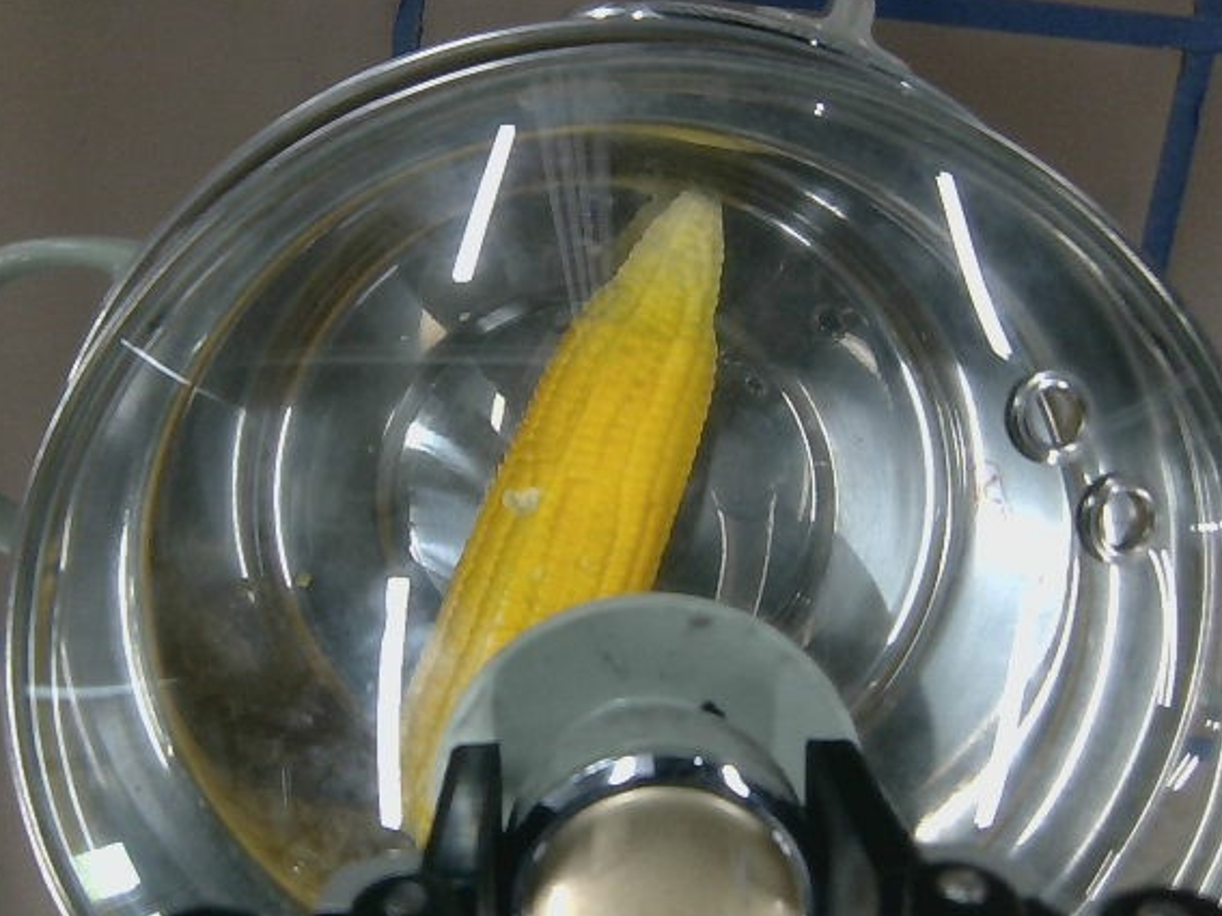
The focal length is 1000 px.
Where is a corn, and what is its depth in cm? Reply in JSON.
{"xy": [576, 520], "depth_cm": 24.1}
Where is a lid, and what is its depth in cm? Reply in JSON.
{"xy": [977, 473], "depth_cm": 25.0}
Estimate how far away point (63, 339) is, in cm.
32.2
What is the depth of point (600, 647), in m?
0.16
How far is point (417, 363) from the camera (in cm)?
27.5
